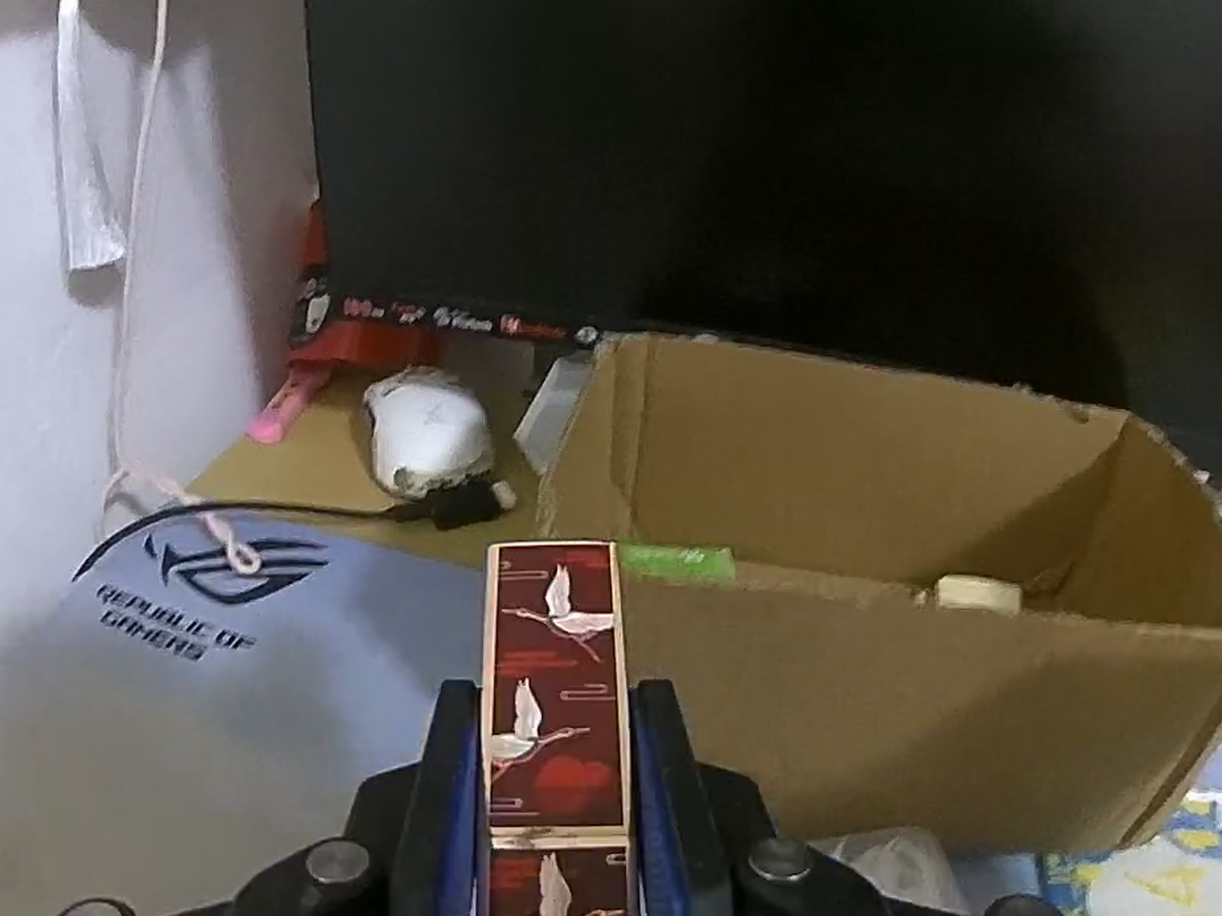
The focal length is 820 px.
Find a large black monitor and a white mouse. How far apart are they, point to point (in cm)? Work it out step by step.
Large black monitor: pixel (1079, 12), depth ≈ 20.6 cm
White mouse: pixel (432, 436), depth ≈ 40.4 cm
Offset in the image plane ≈ 28.3 cm
Depth offset = 40.4 - 20.6 = 19.8 cm
Total distance = √(offset in the image plane² + depth offset²) = √(28.3² + 19.8²) = 34.5 cm
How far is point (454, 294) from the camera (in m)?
0.348
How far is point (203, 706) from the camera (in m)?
0.281
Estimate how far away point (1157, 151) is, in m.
0.224
